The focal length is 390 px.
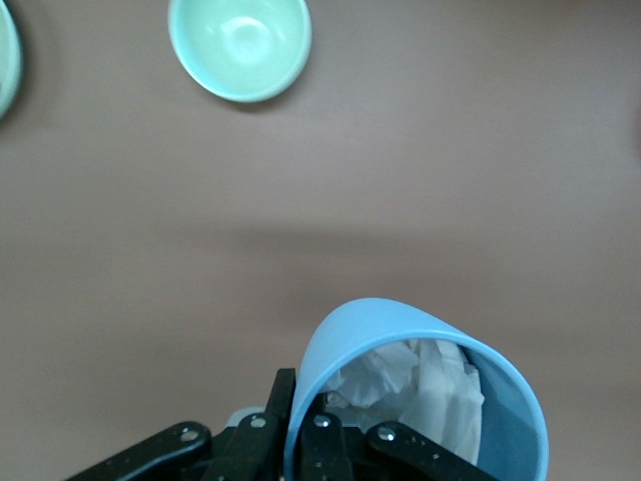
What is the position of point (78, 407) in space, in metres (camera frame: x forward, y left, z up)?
(0.518, 0.330, -0.219)

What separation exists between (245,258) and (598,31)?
0.496 meters

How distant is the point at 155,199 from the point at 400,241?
0.304m

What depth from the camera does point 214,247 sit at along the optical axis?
0.482 metres

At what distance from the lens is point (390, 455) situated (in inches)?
3.97

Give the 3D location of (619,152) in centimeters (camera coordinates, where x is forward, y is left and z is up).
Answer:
(48.0, -36.9, 11.5)

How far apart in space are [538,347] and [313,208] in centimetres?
36.4

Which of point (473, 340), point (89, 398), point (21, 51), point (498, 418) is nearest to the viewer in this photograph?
point (473, 340)

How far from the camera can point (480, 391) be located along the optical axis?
0.488 ft

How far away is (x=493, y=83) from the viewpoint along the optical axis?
1.496ft

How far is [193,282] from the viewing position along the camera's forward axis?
49.0 cm

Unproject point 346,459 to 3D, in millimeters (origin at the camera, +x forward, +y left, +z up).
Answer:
(94, -5, -52)

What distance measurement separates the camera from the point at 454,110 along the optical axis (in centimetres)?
46.1

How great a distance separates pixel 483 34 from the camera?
0.444 meters

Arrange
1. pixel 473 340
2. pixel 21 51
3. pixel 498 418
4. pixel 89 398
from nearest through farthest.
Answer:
pixel 473 340, pixel 498 418, pixel 21 51, pixel 89 398

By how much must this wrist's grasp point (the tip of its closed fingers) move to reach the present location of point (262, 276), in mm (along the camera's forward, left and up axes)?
(328, 67, 23)

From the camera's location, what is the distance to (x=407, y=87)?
0.453m

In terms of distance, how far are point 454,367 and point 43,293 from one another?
0.528 m

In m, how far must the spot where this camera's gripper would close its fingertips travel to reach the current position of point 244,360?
0.375

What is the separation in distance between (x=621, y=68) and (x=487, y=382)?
50.3cm

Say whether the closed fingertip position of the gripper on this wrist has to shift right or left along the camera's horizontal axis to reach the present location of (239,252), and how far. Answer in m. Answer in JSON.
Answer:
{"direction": "left", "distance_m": 0.094}

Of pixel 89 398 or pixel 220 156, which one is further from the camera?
pixel 89 398

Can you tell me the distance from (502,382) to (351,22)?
425 millimetres

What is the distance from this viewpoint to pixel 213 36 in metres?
0.413

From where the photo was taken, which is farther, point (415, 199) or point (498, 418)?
point (415, 199)

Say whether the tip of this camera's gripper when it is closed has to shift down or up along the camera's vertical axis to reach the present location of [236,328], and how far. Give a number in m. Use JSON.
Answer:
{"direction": "down", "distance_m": 0.046}

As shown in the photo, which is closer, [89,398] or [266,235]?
[266,235]
